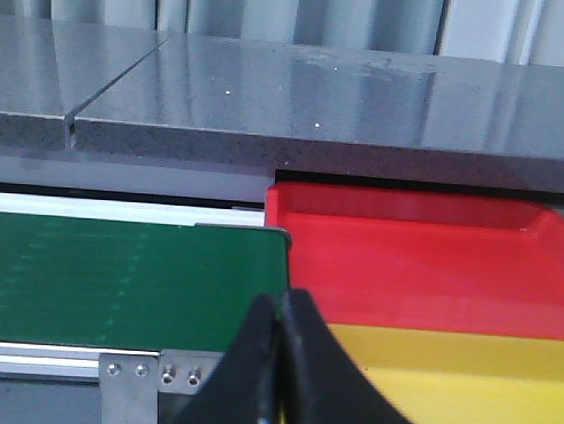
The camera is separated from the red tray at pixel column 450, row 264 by 56.9 cm.
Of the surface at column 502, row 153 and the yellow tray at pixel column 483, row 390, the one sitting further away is the surface at column 502, row 153.
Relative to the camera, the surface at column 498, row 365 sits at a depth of 42.6 cm.
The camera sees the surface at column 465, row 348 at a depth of 42.3 cm.
